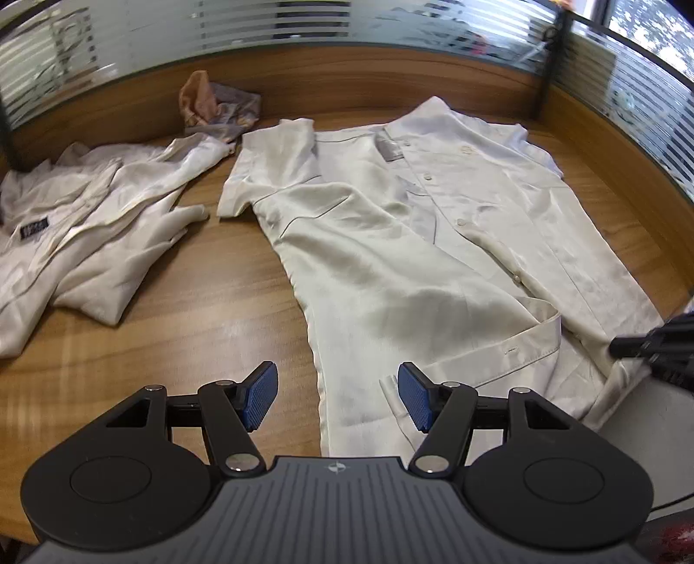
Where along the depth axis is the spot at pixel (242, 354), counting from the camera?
0.257 meters.
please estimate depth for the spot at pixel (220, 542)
0.039 meters.
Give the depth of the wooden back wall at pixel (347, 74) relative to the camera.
0.489 meters.
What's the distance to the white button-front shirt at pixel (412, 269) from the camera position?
0.294 meters.
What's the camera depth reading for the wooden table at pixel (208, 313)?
0.277 meters.
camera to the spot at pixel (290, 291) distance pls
0.296 meters.
